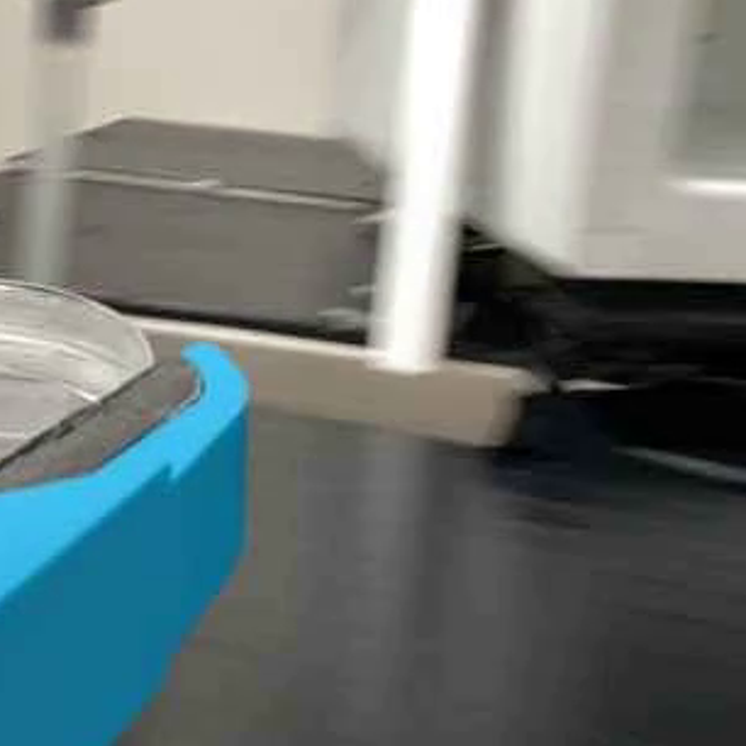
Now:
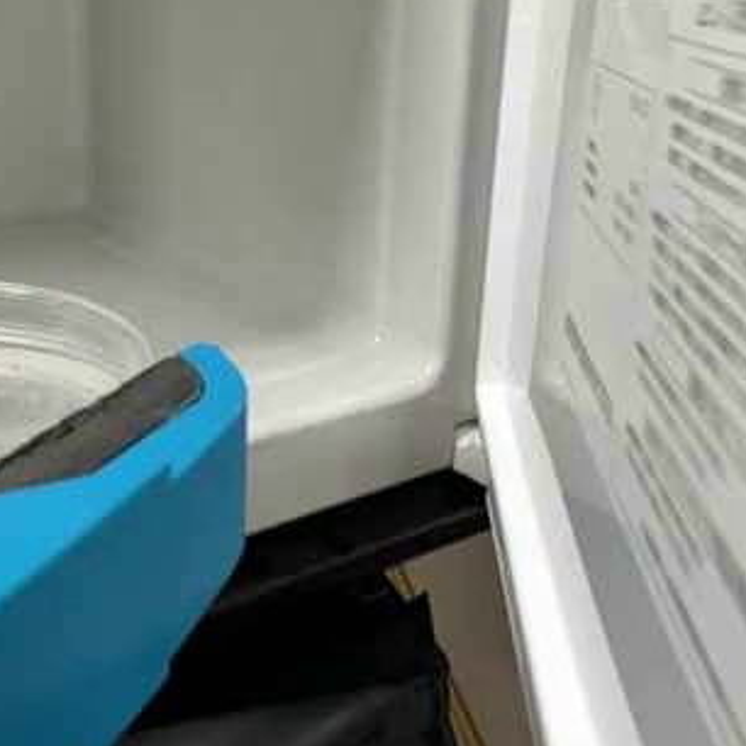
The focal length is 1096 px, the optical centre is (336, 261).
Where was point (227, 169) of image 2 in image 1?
out of view
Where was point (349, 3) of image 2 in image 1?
out of view
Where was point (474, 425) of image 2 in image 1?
out of view
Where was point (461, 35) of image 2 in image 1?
out of view
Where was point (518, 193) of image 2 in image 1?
out of view
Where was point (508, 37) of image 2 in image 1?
out of view
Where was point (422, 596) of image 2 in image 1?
out of view
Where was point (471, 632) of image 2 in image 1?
out of view
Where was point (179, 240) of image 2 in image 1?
out of view
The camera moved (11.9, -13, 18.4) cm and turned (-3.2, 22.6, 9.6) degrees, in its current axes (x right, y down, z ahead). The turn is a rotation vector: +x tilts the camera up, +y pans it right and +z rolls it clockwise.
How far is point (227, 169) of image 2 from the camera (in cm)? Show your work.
Same point in image 1: out of view, so can't triangulate
Depth: about 44.9 cm
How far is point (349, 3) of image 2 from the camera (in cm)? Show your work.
Same point in image 1: out of view, so can't triangulate
Depth: about 37.7 cm
